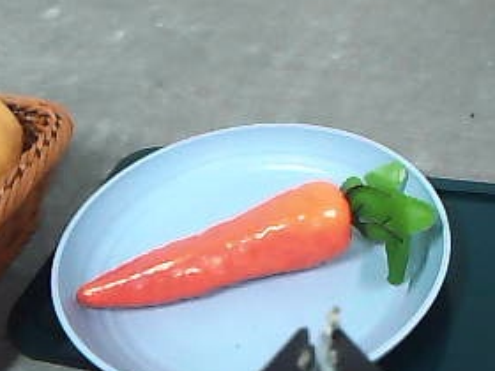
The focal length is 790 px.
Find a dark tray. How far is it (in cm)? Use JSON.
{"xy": [474, 364], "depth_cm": 36.7}
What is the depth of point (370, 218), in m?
0.403
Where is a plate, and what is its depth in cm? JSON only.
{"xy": [191, 352], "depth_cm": 38.0}
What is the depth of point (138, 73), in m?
0.600
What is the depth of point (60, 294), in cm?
38.4
